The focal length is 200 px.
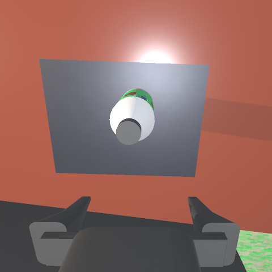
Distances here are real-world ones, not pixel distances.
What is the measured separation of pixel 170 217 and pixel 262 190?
231 millimetres

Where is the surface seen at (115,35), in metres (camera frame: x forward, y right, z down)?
(0.362, -0.036, -0.181)

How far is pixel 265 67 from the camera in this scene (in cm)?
36.0

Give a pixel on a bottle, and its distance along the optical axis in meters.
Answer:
(135, 112), 0.257 meters

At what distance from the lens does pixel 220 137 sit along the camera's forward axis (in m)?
0.41

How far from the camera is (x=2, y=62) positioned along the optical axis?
15.46 inches

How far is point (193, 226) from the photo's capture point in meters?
0.79

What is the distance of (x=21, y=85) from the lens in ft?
1.33

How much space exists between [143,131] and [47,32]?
0.881ft

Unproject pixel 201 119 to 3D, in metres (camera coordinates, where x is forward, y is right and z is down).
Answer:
(0.403, 0.138, -0.035)

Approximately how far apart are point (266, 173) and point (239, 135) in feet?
0.40

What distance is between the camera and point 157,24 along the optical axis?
35.0 cm

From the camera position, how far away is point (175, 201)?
1.566 ft

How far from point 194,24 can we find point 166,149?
0.25 meters

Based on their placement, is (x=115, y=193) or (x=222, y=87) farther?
(x=115, y=193)

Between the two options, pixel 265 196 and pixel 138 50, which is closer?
pixel 138 50

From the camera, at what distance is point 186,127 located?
41.1 centimetres

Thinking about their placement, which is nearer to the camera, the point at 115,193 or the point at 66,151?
the point at 66,151
